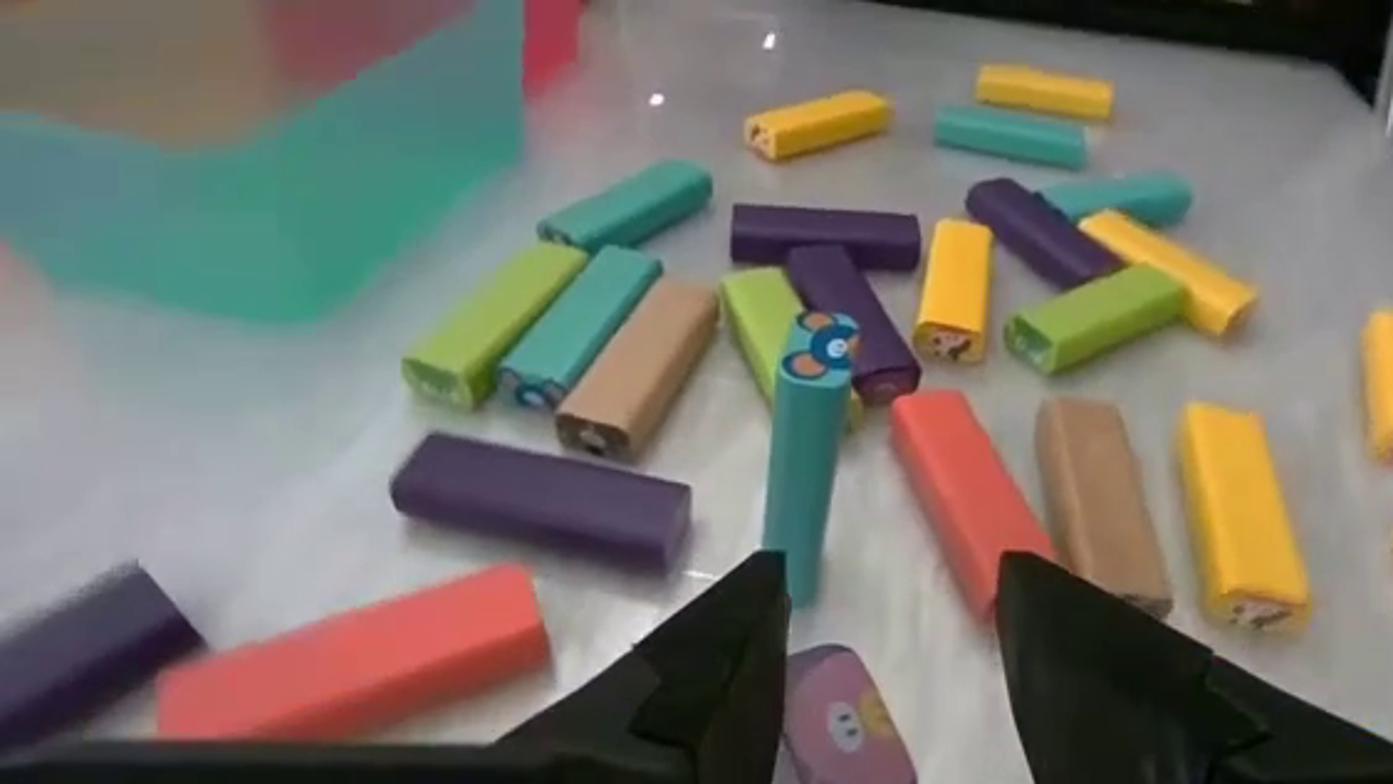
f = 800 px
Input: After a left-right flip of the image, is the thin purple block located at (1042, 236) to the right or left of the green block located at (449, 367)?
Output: Left.
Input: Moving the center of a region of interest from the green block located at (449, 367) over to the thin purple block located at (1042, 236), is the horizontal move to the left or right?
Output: Right.
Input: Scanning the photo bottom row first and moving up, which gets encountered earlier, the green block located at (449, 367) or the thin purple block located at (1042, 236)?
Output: The green block.
